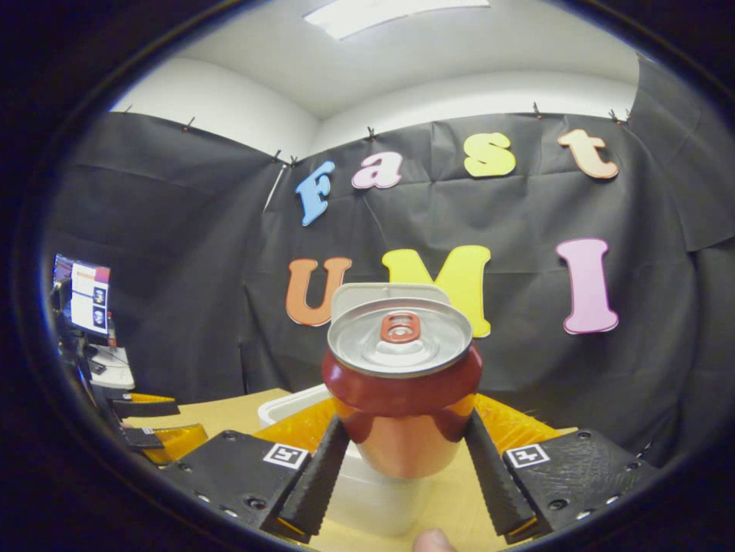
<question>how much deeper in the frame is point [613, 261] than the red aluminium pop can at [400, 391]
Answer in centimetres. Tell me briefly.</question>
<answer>Just about 33.1 centimetres.</answer>
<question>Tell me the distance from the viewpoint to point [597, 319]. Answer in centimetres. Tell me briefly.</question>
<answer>Estimated at 40.8 centimetres.</answer>
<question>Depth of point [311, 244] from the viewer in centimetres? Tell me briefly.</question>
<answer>105.2 centimetres, roughly.</answer>
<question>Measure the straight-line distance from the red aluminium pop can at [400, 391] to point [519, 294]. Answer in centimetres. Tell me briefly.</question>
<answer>I get 64.2 centimetres.</answer>
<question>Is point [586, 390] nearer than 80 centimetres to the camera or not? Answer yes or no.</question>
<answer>Yes</answer>
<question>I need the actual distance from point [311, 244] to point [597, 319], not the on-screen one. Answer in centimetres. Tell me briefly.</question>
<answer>They're about 109.2 centimetres apart.</answer>
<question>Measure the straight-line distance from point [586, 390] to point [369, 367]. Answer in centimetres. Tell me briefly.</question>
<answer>Somewhere around 74.4 centimetres.</answer>
